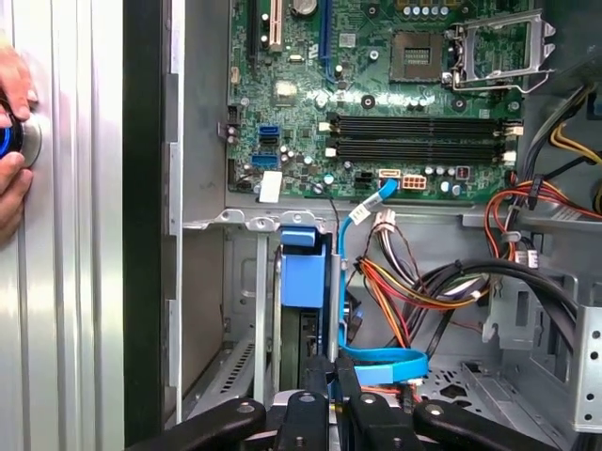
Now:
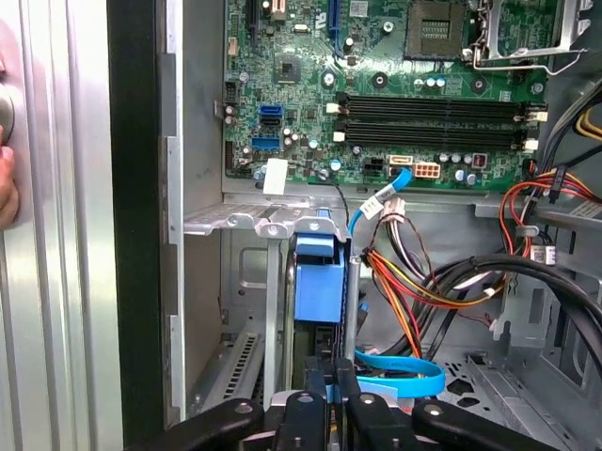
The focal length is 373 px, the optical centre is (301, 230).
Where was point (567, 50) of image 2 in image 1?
[536, 70]
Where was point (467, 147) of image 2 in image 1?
[450, 160]
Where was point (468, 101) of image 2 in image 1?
[450, 118]
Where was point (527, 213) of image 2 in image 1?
[510, 221]
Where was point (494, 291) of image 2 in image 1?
[480, 294]
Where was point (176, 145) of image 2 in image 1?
[177, 149]
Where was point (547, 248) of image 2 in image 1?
[529, 252]
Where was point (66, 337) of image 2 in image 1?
[77, 346]
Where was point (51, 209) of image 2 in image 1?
[69, 224]
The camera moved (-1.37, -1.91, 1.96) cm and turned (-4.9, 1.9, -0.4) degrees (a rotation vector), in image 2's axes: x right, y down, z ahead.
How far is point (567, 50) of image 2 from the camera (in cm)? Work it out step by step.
In image 1: (536, 70)
Lens distortion: small
With the camera's turn undone = (536, 70) rotated by (4.9, -1.9, 0.4) degrees = (529, 36)
Parallax in x = 529 − 567 = -38 px
Pixels from centre = 529 − 301 = 228 px
Depth = (focal length × move right − pixels from centre × move ahead) / parallax = (373 × (-1.37) − 228 × 1.96) / (-38) = (-511.01 − 446.88) / (-38) = -957.89 / (-38) = 25.2 cm
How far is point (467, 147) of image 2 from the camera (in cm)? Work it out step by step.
In image 1: (450, 160)
Lens distortion: small
With the camera's turn undone = (450, 160) rotated by (4.9, -1.9, 0.4) degrees = (439, 128)
Parallax in x = 439 − 467 = -28 px
Pixels from centre = 439 − 301 = 138 px
Depth = (focal length × move right − pixels from centre × move ahead) / parallax = (373 × (-1.37) − 138 × 1.96) / (-28) = (-511.01 − 270.48) / (-28) = -781.49 / (-28) = 27.9 cm
